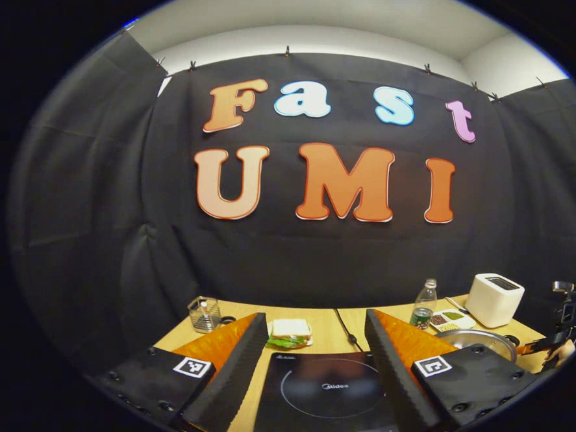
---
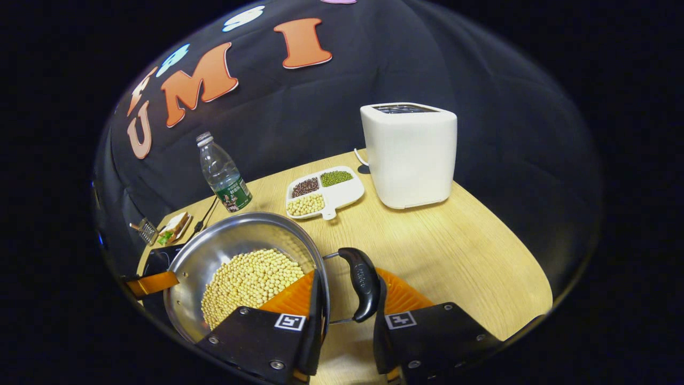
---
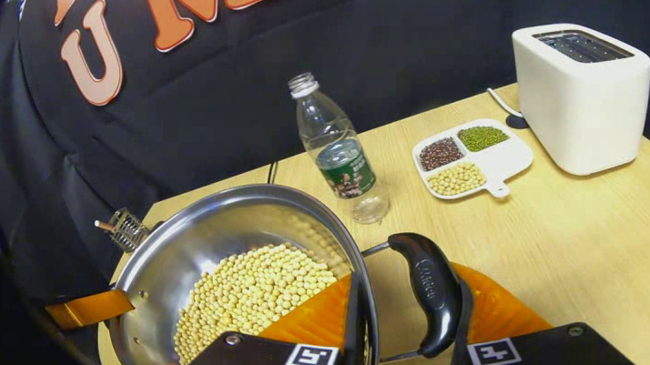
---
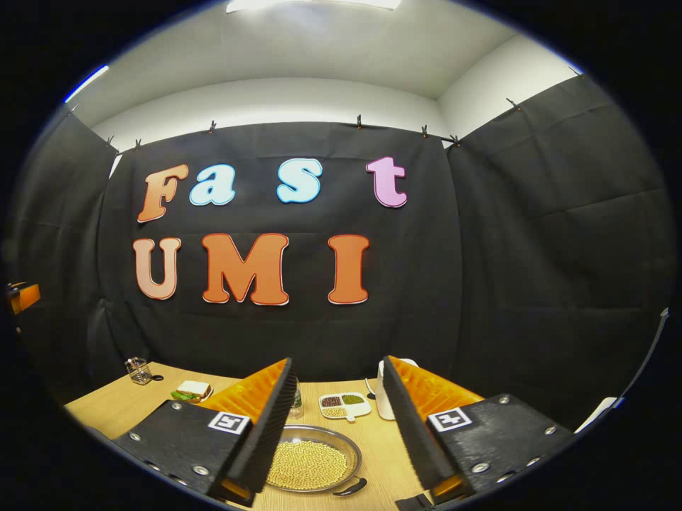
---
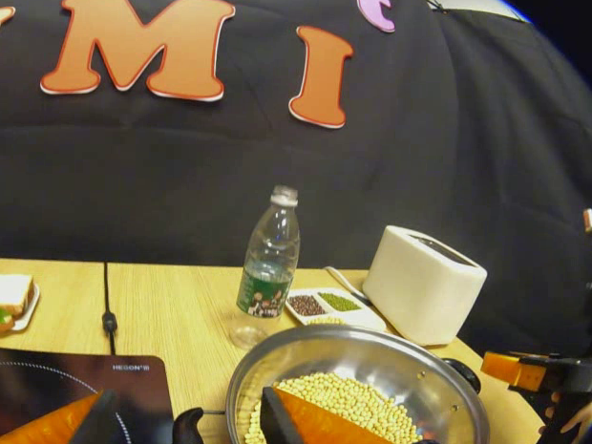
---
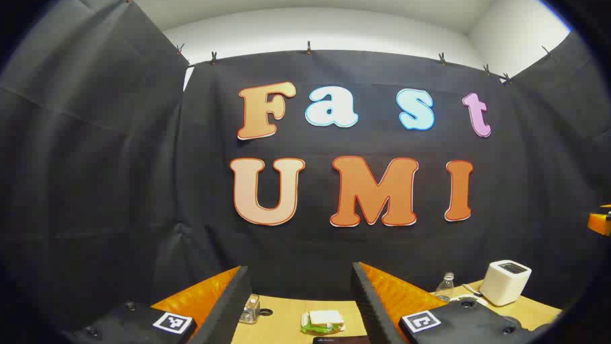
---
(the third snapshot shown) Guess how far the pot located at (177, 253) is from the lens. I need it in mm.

approx. 250 mm

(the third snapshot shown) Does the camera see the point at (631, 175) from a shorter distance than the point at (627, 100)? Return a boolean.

false

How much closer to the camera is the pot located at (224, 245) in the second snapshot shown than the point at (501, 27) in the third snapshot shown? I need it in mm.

286 mm

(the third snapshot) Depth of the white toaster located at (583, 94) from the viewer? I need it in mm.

approx. 185 mm

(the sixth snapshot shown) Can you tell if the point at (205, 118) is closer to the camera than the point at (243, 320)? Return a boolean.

false

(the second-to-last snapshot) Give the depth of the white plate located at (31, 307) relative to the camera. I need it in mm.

approx. 274 mm

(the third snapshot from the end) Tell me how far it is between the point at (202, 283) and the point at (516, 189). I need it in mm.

approx. 1402 mm

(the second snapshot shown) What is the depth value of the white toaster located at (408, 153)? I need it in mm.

approx. 195 mm

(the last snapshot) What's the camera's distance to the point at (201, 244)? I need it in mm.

approx. 891 mm

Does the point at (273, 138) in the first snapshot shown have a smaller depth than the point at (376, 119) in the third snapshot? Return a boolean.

false

